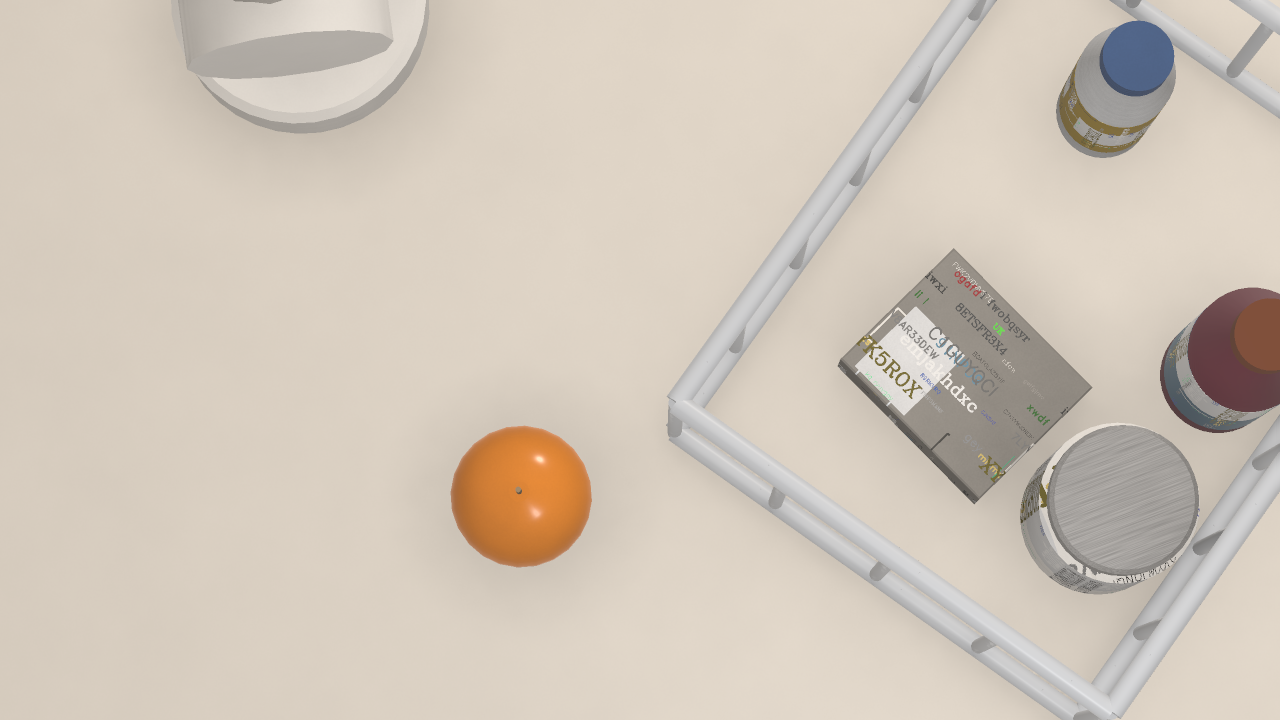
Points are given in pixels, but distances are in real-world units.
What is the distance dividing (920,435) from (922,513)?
0.045 meters

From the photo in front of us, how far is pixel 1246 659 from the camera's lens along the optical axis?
176.9cm

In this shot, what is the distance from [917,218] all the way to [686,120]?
0.113 m

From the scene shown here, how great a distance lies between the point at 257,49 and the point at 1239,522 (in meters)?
0.450

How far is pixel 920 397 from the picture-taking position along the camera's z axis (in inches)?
68.95

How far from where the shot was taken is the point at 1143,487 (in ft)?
5.463

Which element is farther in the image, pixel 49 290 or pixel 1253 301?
pixel 49 290

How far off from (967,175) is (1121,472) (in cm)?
19.1

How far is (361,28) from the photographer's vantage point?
163.5 cm

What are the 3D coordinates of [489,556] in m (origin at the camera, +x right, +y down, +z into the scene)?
(-0.066, 0.086, 1.740)

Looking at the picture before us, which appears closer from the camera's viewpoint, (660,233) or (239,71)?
(239,71)

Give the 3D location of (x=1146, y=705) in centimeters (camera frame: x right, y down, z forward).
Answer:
(22.5, 15.4, 176.6)

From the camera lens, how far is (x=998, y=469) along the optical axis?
1.748m

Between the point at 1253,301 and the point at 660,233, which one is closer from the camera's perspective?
the point at 1253,301

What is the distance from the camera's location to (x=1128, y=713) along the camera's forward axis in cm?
176.6

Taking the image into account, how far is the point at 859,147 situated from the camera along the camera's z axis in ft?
5.440

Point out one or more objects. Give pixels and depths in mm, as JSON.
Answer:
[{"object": "bottle", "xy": [1226, 362], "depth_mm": 1652}, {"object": "jar", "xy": [1110, 509], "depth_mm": 1664}]

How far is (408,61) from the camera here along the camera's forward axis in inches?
69.76
